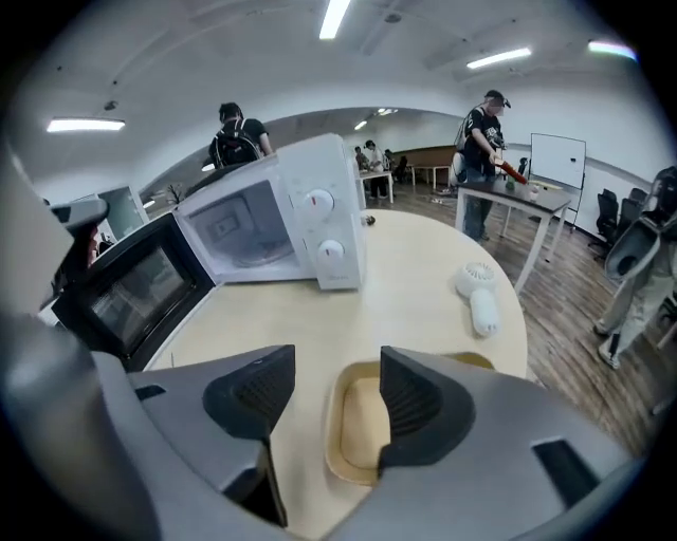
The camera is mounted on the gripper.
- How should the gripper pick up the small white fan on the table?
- Grip it gently around its handle, keeping clear of the round fan head.
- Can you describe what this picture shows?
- A two-fingered gripper is held over a pale table with an open white microwave, a tan tray and a small white fan, while people stand at other tables in a large room.
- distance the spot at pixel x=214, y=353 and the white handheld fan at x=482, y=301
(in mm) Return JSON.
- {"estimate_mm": 481}
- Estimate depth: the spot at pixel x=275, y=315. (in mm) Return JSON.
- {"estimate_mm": 307}
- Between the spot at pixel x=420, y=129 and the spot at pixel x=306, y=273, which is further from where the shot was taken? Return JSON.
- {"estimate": "spot at pixel x=420, y=129"}
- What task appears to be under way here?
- The gripper seems to be handling or reaching for the tan tray near the open microwave, perhaps to put it inside or after taking it out.
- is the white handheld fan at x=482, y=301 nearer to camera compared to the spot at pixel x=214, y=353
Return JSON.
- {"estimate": true}
